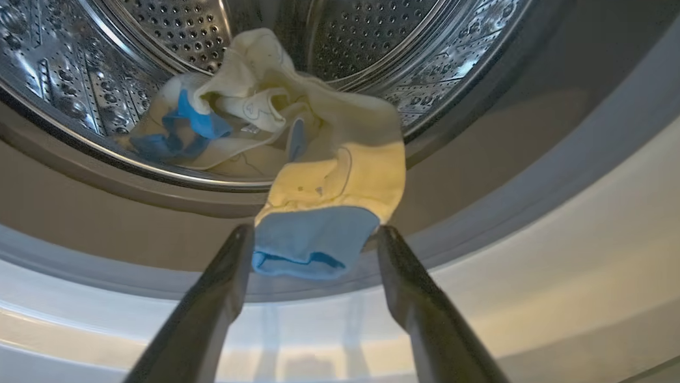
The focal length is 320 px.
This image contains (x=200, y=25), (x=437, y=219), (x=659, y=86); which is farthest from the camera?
(x=200, y=25)

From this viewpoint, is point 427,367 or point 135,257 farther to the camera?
point 135,257

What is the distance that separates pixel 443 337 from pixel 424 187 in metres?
0.099

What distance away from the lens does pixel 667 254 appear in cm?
15.0

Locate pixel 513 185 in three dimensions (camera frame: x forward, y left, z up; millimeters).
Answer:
(127, -67, 2)

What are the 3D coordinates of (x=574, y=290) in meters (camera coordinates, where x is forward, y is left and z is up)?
(0.174, -0.123, -0.052)

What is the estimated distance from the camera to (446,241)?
153mm

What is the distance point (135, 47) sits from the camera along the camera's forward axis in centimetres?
38.9

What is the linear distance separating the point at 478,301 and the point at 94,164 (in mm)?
247

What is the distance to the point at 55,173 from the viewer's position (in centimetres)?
16.4

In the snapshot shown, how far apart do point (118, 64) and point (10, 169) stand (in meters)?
0.279

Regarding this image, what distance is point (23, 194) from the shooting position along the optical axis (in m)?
0.143

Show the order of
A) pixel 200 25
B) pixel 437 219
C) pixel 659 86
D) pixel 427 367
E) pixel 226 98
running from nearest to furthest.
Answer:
pixel 427 367
pixel 659 86
pixel 437 219
pixel 226 98
pixel 200 25

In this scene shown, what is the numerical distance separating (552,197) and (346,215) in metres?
0.085

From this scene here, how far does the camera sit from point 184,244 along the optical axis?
17.4 cm

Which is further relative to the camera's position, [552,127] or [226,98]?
[226,98]

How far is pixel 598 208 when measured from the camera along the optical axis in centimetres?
14.3

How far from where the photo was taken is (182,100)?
242 mm

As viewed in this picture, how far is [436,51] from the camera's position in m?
0.387

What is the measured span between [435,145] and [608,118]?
76 millimetres

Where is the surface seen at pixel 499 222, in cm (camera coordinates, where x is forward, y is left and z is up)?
(14.5, -7.0, -1.4)

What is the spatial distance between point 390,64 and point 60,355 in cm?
44.7

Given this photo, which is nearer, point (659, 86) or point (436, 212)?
point (659, 86)
